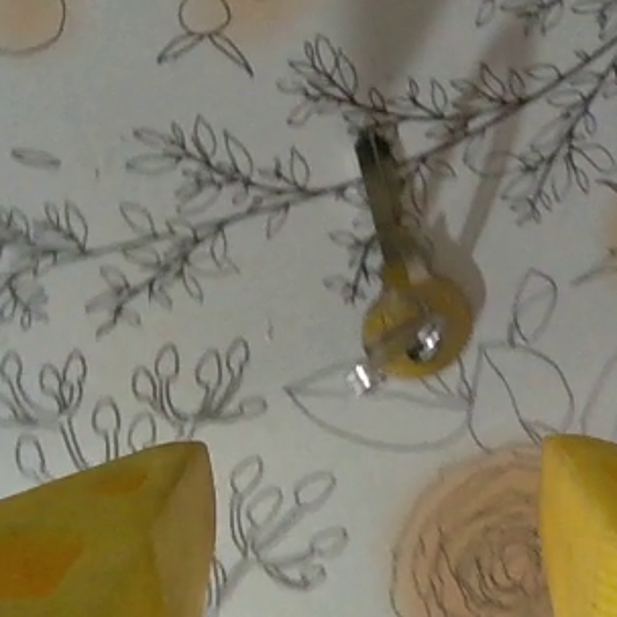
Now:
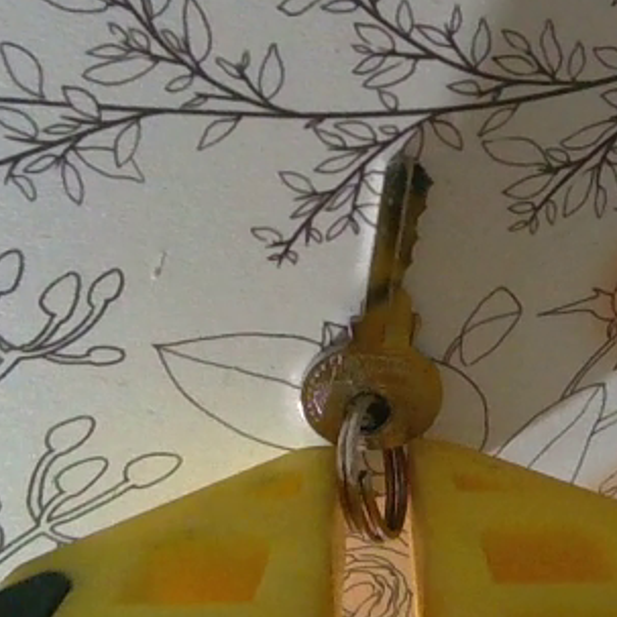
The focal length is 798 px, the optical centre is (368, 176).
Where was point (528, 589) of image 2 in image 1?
on the gripper
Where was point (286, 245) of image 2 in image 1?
[353, 287]
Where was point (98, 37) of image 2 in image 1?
[179, 183]
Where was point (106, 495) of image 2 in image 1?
[290, 521]
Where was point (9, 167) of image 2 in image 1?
[148, 289]
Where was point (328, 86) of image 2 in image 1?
[341, 164]
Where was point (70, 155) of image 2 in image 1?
[185, 268]
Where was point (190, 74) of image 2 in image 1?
[245, 186]
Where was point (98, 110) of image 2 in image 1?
[193, 232]
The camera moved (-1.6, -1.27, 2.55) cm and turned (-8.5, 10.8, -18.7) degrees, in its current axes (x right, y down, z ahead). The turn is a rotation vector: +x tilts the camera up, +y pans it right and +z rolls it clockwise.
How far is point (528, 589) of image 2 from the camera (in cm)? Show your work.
In image 1: it moves with the camera, so can't triangulate
Estimated depth: about 6.0 cm
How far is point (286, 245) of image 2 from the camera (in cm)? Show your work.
In image 1: (353, 287)
Lens distortion: small
Corrected for the turn = (353, 287) rotated by (8.5, -10.8, 18.7) degrees = (187, 135)
Disparity in y = 135 - 245 = -110 px
Pixels from centre = 135 - 176 = -41 px
Depth = (focal length * move down - pixels from centre * move ahead) / disparity = (798 * (-1.27) - (-41) * 2.55) / (-110) = (-1013.46 - (-104.55)) / (-110) = -908.91 / (-110) = 8.3 cm
